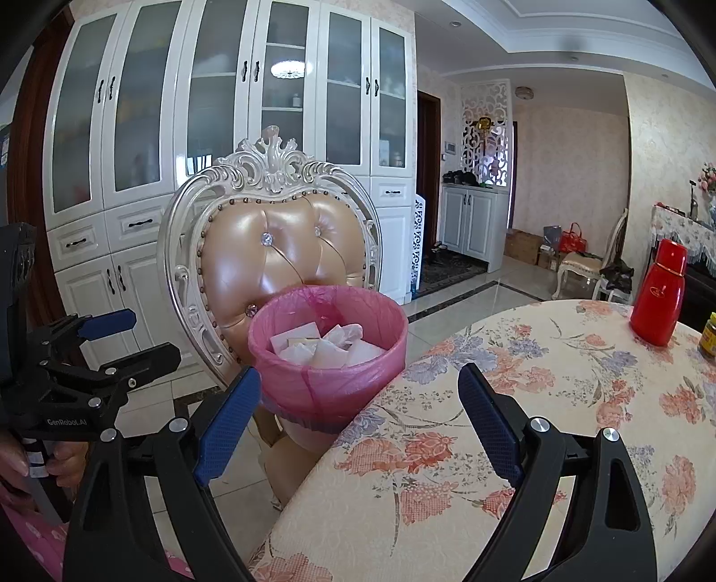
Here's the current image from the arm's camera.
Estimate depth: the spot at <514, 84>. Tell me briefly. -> Approximately 2.26 meters.
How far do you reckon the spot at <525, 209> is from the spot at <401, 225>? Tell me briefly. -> That's roughly 2.80 meters.
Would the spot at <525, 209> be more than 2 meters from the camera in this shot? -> yes
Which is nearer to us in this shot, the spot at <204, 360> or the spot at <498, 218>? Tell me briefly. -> Should be the spot at <204, 360>.
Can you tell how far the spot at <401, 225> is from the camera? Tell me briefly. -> Around 1.93 meters.
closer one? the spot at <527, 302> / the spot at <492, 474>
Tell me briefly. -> The spot at <492, 474> is closer to the camera.
